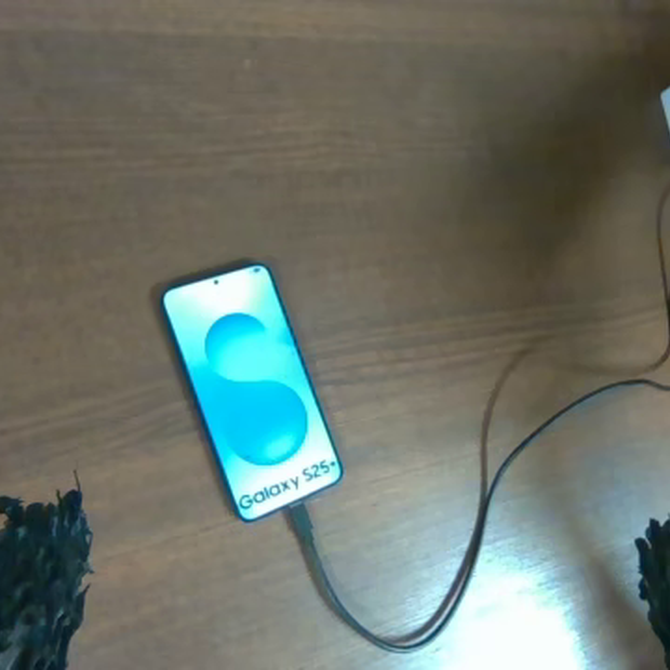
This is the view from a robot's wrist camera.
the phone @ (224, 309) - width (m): 0.075
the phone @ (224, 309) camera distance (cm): 39.8
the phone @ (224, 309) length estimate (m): 0.159
